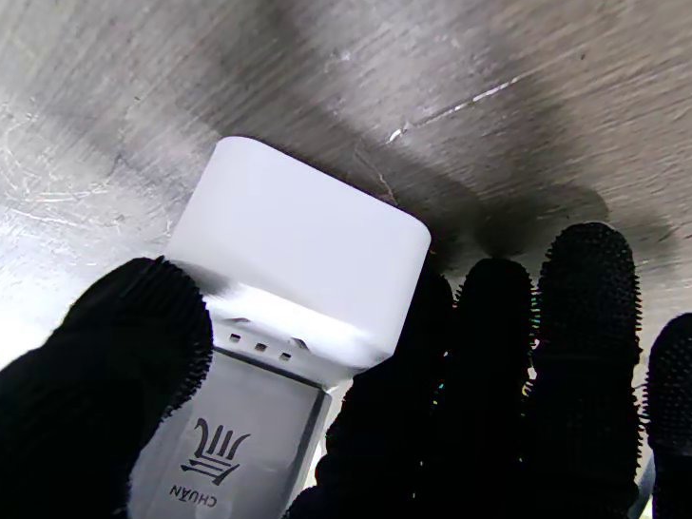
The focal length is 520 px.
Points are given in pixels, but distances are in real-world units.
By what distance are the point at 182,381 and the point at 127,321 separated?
0.012m

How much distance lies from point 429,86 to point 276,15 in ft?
0.077

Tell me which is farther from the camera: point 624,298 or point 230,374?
point 230,374

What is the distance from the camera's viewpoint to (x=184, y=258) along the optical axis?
88mm

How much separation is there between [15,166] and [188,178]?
0.046m

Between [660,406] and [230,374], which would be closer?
[660,406]

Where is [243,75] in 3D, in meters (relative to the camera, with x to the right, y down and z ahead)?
(-0.016, -0.029, 0.089)

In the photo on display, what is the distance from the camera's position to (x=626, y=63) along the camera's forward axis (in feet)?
0.213

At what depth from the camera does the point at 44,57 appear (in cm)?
9.9

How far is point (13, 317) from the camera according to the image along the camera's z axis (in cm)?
31.6

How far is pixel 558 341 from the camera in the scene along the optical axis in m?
0.081

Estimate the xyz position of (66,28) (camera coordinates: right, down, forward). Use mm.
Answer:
(-43, -36, 91)

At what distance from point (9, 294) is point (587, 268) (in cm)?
26.7

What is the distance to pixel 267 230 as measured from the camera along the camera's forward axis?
9.1cm

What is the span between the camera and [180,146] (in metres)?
0.113

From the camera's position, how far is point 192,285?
0.280ft

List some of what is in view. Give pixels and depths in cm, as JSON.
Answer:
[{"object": "strip", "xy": [302, 245], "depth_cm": 9.2}, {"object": "charger", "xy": [225, 474], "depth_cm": 10.9}]
